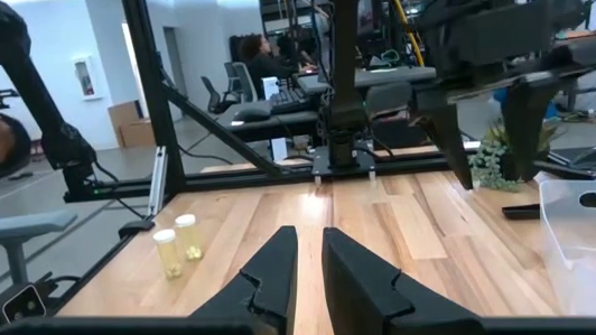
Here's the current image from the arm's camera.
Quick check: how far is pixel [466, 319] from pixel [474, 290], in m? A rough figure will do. 0.39 metres
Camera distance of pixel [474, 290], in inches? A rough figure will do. 15 inches
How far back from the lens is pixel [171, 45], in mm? 4733 millimetres
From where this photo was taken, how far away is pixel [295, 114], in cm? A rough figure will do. 115 centimetres
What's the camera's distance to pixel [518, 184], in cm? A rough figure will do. 61 centimetres
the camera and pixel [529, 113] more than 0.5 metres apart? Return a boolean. false
